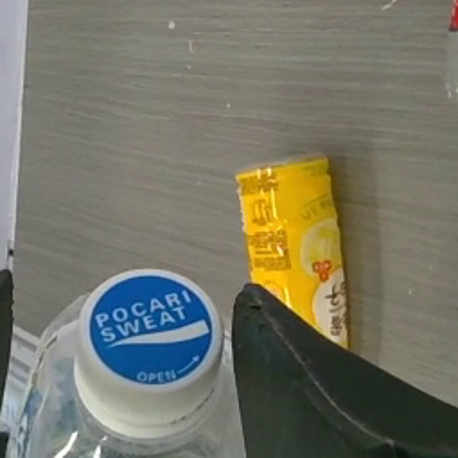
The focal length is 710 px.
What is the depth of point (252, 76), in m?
0.571
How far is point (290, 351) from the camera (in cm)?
10.1
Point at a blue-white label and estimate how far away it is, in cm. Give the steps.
Pixel: (151, 327)
Endpoints: (103, 295), (199, 364)
Size in pixels = sqrt((199 - 103)^2 + (364 - 295)^2) = 118 px
True size ≈ 2.4 cm
Depth = focal length * true size / size in pixels = 710 * 2.4 / 118 = 14.4 cm
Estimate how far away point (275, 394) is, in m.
0.098
